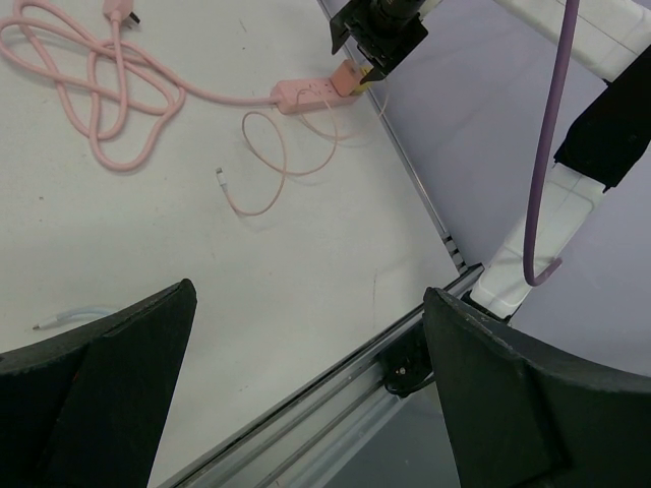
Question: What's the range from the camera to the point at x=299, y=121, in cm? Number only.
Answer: 63.8

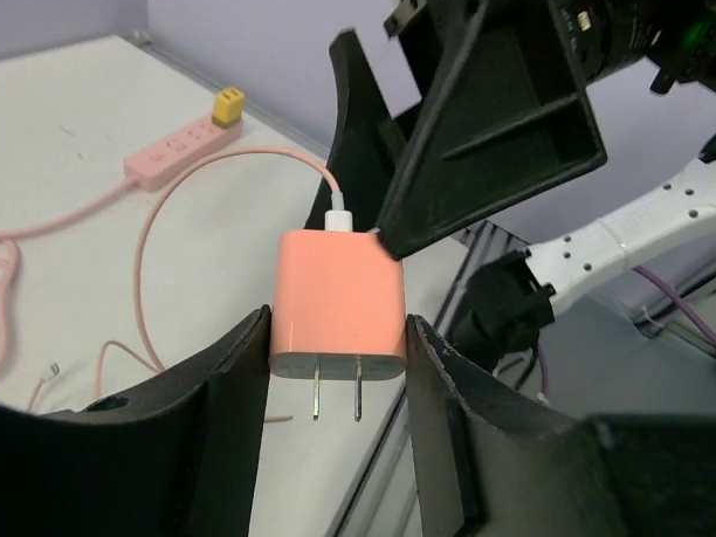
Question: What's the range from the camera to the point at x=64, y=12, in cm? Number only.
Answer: 68.0

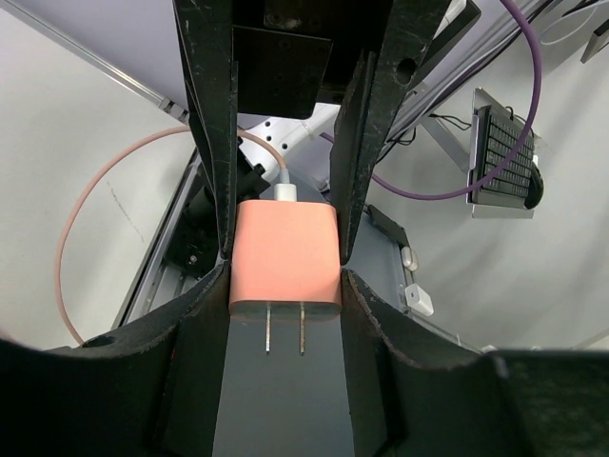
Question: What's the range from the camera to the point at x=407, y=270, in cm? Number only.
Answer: 90.7

